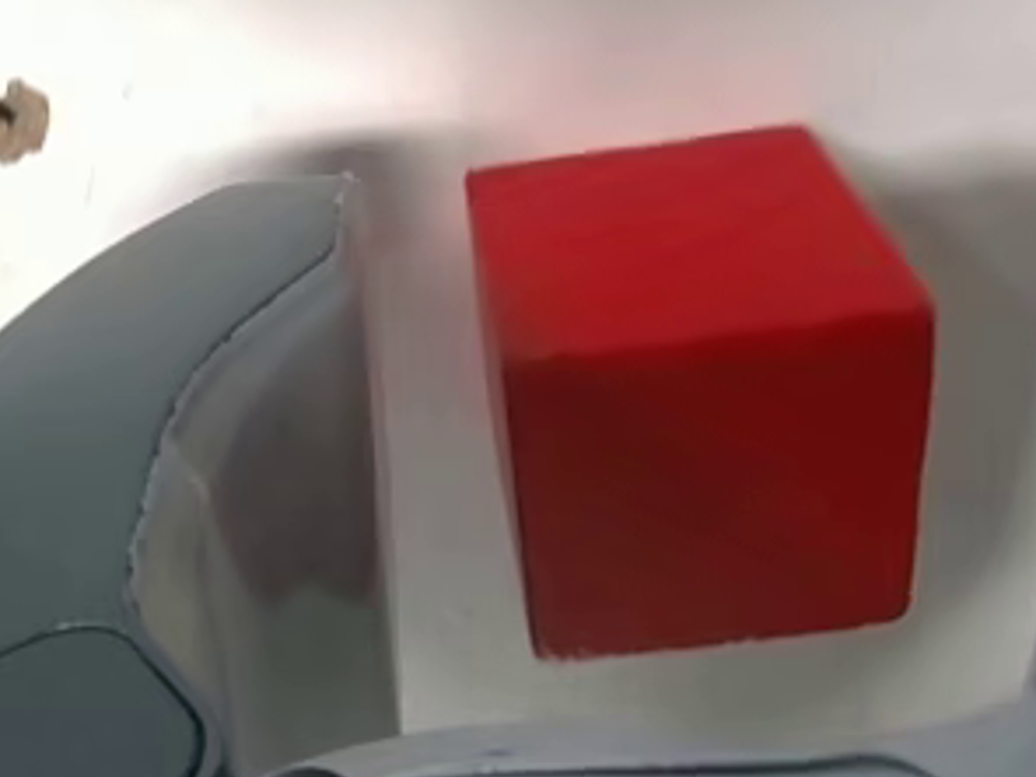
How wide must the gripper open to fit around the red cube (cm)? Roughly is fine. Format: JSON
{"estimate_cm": 4}
